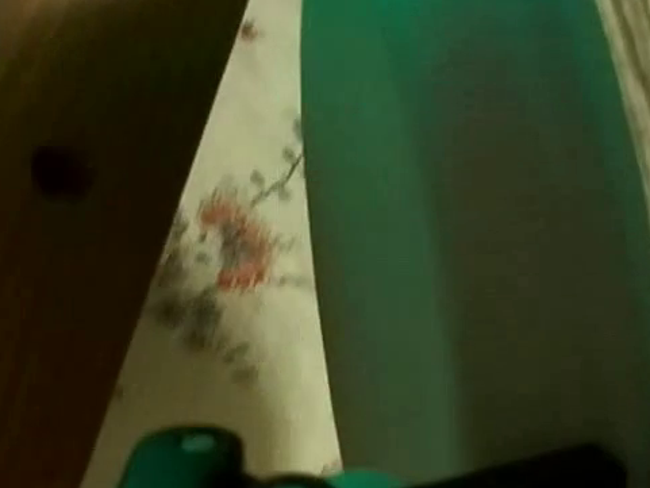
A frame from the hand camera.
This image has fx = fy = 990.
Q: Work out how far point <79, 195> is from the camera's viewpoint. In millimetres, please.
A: 271 mm.
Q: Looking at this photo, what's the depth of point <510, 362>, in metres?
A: 0.149 m.
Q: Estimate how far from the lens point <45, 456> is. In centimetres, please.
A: 25.5 cm.
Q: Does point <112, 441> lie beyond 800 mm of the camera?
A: No.
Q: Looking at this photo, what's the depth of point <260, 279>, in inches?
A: 16.8 in.
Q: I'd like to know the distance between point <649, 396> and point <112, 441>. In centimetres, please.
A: 29.5 cm.
